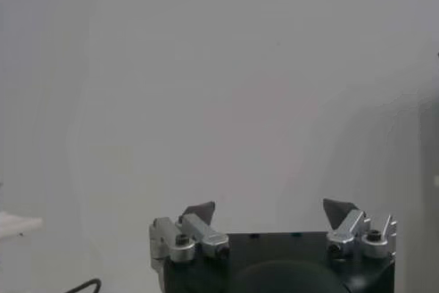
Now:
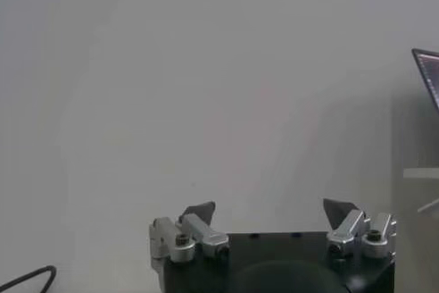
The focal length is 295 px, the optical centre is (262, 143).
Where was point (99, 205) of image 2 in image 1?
[137, 220]
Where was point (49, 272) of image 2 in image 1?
[95, 285]
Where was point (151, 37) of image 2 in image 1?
[179, 59]
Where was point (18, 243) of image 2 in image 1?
[66, 257]
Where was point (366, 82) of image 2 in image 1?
[391, 89]
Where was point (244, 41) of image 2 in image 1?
[268, 57]
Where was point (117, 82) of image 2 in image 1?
[149, 104]
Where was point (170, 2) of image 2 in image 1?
[196, 24]
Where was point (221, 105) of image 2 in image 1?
[248, 120]
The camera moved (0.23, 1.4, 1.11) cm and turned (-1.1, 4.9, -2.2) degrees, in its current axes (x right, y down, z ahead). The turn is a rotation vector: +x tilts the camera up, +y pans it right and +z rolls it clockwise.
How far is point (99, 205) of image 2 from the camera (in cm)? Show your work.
Same point in image 1: (137, 220)
Lens distortion: small
Corrected for the turn = (137, 220) rotated by (1.1, -4.9, 2.2) degrees = (104, 212)
Parallax in y = 212 - 205 = 7 px, too small to triangulate
Depth by eye: about 47.6 cm
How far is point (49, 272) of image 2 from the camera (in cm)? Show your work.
Same point in image 1: (95, 285)
Lens distortion: small
Corrected for the turn = (95, 285) rotated by (1.1, -4.9, 2.2) degrees = (56, 278)
Parallax in x = 56 - 49 = 7 px, too small to triangulate
Depth by eye: about 44.9 cm
